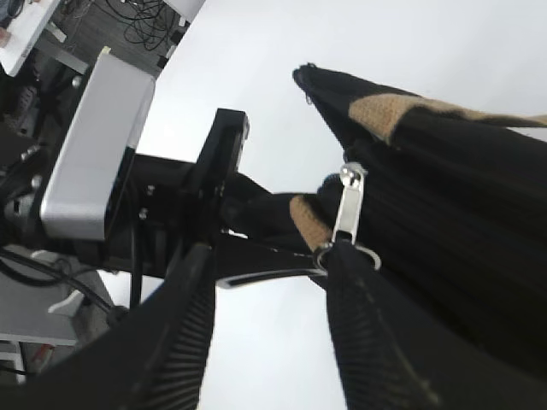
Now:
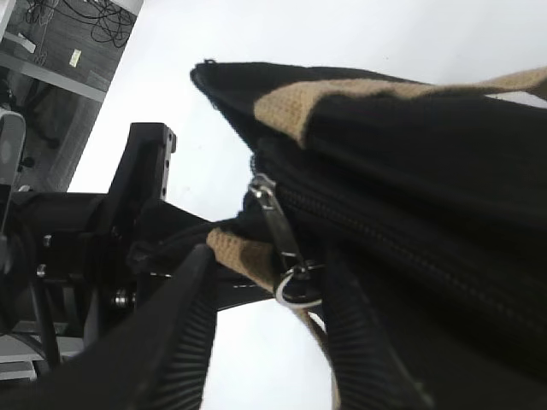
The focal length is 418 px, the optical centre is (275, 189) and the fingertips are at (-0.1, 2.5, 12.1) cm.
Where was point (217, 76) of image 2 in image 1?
[317, 78]
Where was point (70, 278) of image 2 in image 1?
[167, 222]
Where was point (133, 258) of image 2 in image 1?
[227, 211]
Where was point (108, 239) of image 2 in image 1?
[196, 198]
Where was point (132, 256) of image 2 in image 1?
[226, 210]
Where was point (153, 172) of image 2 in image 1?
[230, 151]
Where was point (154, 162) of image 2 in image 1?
[232, 144]
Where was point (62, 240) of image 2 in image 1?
[164, 192]
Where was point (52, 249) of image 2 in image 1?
[154, 198]
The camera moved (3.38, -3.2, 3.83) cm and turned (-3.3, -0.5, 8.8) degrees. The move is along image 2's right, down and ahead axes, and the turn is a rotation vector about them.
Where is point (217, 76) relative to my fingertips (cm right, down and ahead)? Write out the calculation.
In image 1: (317, 78)
Lens distortion: small
With the camera's turn undone = (317, 78) rotated by (3.3, 0.5, -8.8) degrees = (302, 46)
Shift in x = 302 - 217 = 85 px
Pixels from centre = 302 - 275 = 27 px
Depth = (focal length * move right - pixels from centre * move ahead) / shift = (418 * 3.38 - 27 * 3.83) / 85 = (1412.84 - 103.41) / 85 = 1309.43 / 85 = 15.4 cm
Right of the camera = (x - centre x) * depth / focal length = (217 - 275) * 15.4 / 418 = -2.1 cm
Down from the camera = (y - centre y) * depth / focal length = (76 - 189) * 15.4 / 418 = -4.2 cm
From the fingertips = (right, down, depth) - fingertips = (-2.1, -4.2, 15.4) - (-0.1, 2.5, 12.1) = (-2.0, -6.7, 3.3) cm
Between the fingers? no
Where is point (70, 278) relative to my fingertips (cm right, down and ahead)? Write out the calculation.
In image 1: (167, 222)
Lens distortion: small
With the camera's turn undone = (167, 222) rotated by (3.3, 0.5, -8.8) degrees = (176, 214)
Shift in x = 176 - 70 = 106 px
Pixels from centre = 176 - 275 = -99 px
Depth = (focal length * move right - pixels from centre * move ahead) / shift = (418 * 3.38 - (-99) * 3.83) / 106 = (1412.84 - (-379.17)) / 106 = 1792.01 / 106 = 16.9 cm
Right of the camera = (x - centre x) * depth / focal length = (70 - 275) * 16.9 / 418 = -8.3 cm
Down from the camera = (y - centre y) * depth / focal length = (278 - 189) * 16.9 / 418 = 3.6 cm
From the fingertips = (right, down, depth) - fingertips = (-8.3, 3.6, 16.9) - (-0.1, 2.5, 12.1) = (-8.2, 1.1, 4.8) cm
Between the fingers? no
